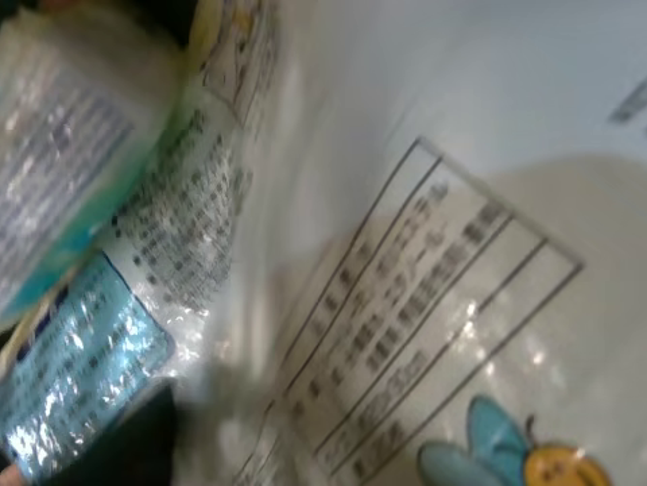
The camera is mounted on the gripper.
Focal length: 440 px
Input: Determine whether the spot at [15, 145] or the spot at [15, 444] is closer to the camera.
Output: the spot at [15, 145]
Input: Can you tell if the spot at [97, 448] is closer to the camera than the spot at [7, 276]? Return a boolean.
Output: true
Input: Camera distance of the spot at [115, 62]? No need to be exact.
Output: around 0.08 metres
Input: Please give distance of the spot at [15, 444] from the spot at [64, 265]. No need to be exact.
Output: around 0.06 metres
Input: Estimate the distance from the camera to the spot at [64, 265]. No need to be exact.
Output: around 0.10 metres
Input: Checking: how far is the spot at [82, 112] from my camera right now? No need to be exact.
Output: around 0.08 metres
